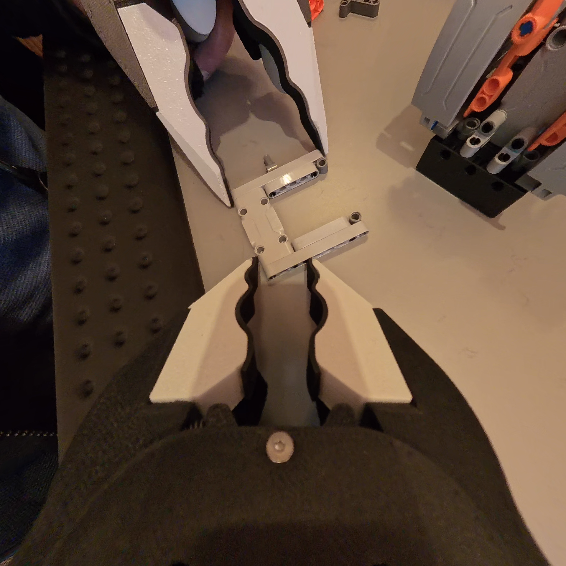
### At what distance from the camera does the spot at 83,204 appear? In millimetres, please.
172 millimetres

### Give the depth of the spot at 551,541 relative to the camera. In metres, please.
0.105 metres

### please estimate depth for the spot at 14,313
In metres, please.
0.178 metres

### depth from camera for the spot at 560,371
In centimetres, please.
12.0 centimetres

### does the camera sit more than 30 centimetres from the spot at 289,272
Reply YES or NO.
NO

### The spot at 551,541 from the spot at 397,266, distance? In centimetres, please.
14.0 centimetres

